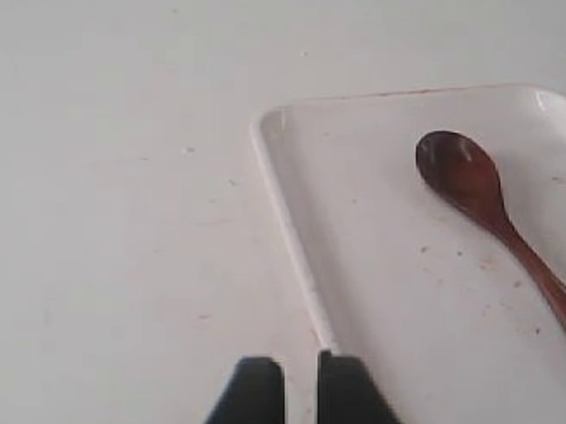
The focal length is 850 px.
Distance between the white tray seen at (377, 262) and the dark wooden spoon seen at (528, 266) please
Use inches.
I get 3.0 in.
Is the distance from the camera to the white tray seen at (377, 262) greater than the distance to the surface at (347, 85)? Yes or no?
No.
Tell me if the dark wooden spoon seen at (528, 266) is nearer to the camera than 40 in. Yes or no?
Yes.
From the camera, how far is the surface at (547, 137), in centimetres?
Roughly 52.8 cm from the viewpoint.
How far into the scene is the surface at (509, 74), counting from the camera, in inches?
Roughly 23.1 in from the viewpoint.
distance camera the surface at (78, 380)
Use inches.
The camera is 14.5 in from the surface at (78, 380).
